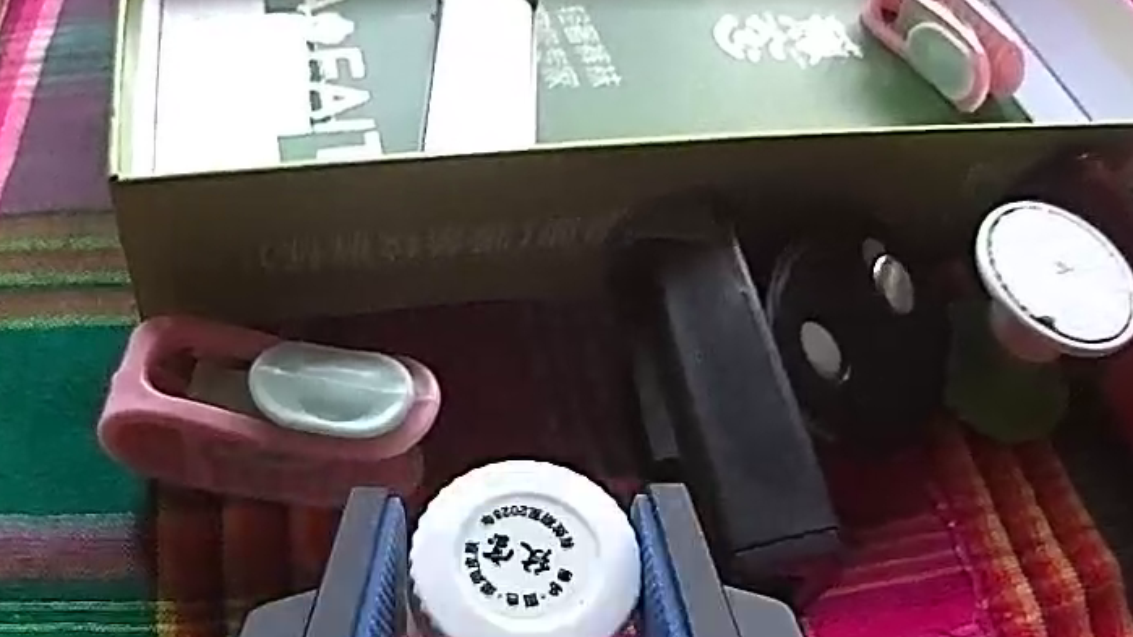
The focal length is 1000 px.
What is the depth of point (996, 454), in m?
0.17
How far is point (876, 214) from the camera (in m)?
0.18
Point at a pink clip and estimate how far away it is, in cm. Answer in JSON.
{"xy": [940, 15], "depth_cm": 23.0}
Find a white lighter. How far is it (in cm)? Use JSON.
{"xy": [480, 59], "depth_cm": 20.5}
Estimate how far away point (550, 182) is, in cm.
15.4
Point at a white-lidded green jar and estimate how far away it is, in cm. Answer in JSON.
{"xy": [1054, 274], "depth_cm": 15.6}
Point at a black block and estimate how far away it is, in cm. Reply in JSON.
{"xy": [730, 388], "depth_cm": 14.0}
